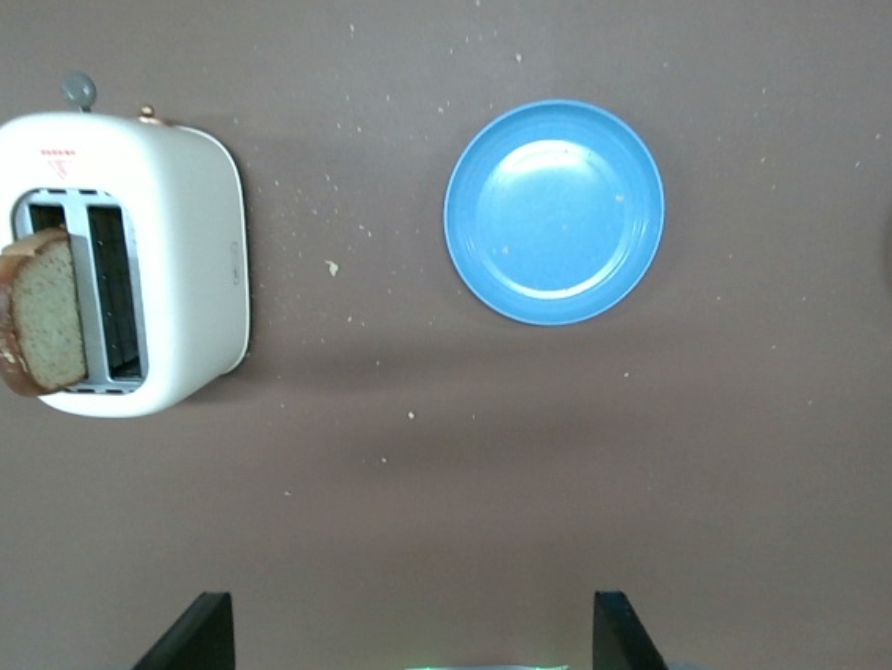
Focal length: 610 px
the bread at column 27, row 292 z distance from camera	0.391 m
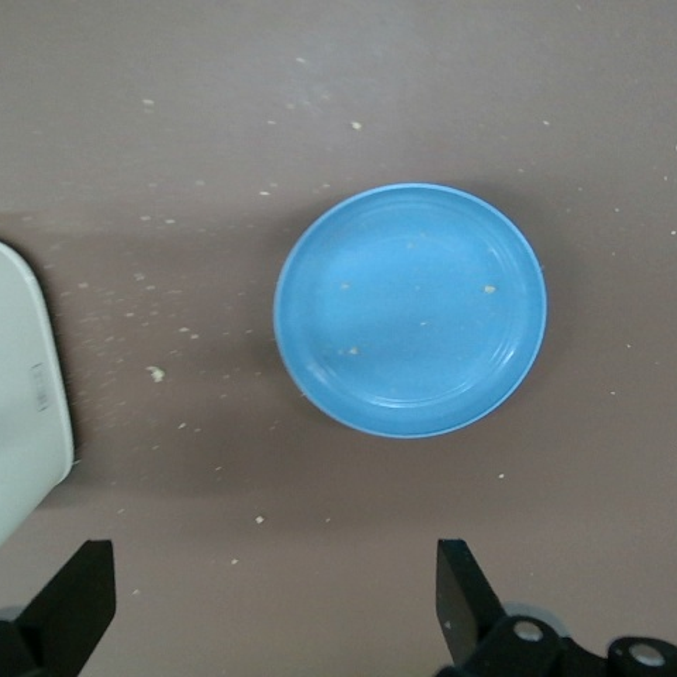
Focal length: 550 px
the blue plate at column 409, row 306 z distance from camera	0.418 m
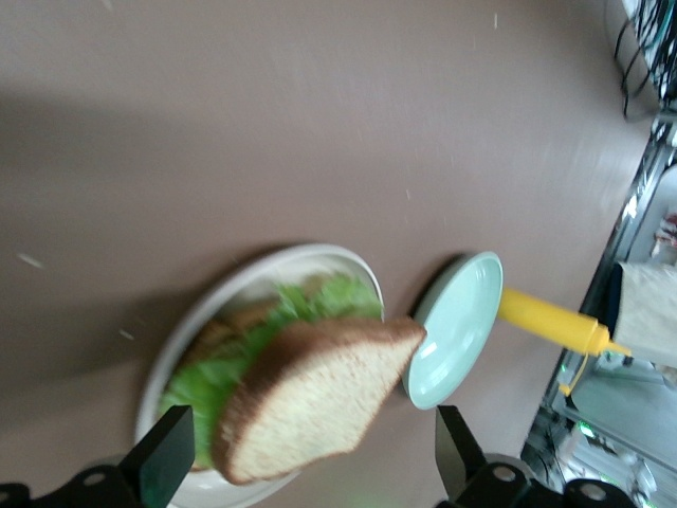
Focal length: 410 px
the bread slice at column 304, row 406 z distance from camera	0.218 m
